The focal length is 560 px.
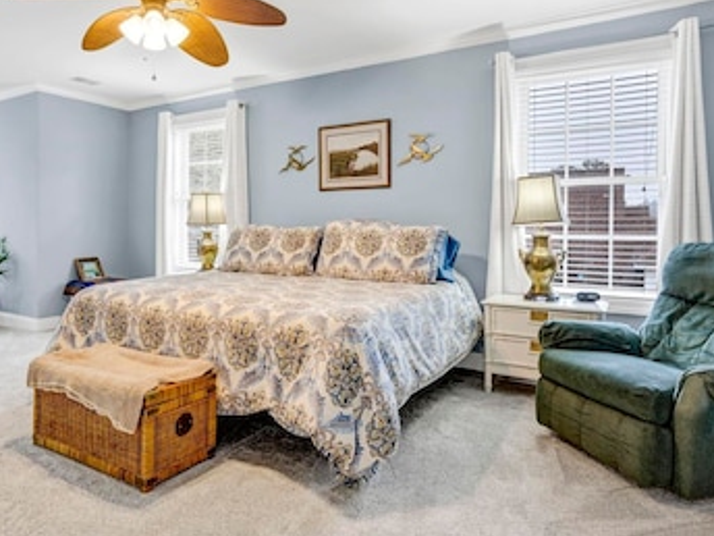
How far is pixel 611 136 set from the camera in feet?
13.2

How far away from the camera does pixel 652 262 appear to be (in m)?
4.00

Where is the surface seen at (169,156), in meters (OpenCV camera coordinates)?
(-2.05, -1.21, 5.74)

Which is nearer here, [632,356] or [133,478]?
[133,478]

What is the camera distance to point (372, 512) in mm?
2262

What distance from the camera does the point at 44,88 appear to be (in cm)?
519

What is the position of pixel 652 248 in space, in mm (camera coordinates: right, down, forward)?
(1894, -151, 3992)

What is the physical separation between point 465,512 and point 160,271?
441cm

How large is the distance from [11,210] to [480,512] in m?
5.47

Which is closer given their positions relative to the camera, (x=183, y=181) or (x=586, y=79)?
(x=586, y=79)

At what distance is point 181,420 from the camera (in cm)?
241

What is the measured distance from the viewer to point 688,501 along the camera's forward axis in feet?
8.20

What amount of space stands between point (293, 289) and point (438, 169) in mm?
1775

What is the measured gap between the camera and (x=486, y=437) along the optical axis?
3.12 meters

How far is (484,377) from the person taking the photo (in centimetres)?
415

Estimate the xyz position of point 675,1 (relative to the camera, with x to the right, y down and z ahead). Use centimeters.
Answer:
(195, -168, 371)

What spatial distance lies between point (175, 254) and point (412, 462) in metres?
4.05

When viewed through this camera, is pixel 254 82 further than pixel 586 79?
Yes

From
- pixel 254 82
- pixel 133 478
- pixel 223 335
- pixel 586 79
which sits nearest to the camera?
pixel 133 478

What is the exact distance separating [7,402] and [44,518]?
1.58 metres

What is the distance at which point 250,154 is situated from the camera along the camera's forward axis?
5.33 m

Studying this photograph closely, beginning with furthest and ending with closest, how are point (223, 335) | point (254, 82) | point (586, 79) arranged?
1. point (254, 82)
2. point (586, 79)
3. point (223, 335)

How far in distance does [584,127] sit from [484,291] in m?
1.35
